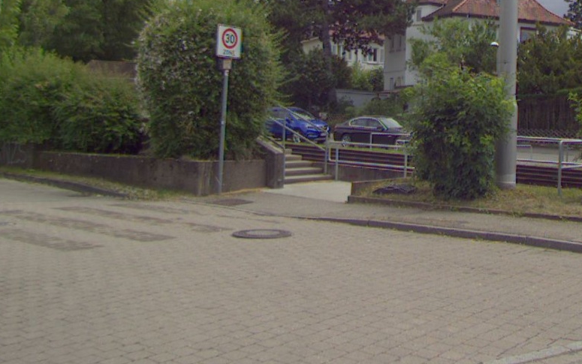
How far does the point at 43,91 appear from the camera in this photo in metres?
18.8

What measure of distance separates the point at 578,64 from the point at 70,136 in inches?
1050

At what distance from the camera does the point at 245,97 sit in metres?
15.3

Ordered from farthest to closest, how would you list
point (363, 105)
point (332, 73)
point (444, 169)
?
point (332, 73), point (363, 105), point (444, 169)

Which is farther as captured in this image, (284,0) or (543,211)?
(284,0)

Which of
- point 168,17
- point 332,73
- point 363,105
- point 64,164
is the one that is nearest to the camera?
point 168,17

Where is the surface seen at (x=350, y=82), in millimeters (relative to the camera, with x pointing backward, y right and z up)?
(-56637, 4566, 7333)

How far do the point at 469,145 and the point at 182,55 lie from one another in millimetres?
6131

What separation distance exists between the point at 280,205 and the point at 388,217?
2.50 metres

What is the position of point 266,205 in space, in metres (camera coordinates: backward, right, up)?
(-12.73, -0.38, -0.36)

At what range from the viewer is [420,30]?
4711 cm

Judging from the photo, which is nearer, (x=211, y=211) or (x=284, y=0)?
(x=211, y=211)

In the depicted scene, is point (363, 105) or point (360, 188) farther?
point (363, 105)

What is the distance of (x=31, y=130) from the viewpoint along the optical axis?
18574 mm

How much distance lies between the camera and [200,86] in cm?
1482

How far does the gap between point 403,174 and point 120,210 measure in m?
5.46

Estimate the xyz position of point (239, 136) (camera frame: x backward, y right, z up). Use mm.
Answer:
(-15459, -1016, 898)

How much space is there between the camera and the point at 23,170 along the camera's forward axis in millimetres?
17961

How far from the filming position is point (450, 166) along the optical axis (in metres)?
12.2

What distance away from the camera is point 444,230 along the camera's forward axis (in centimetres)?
978

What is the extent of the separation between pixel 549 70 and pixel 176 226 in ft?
93.8

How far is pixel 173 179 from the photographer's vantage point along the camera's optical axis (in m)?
15.0

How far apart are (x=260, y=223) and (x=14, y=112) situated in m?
11.0
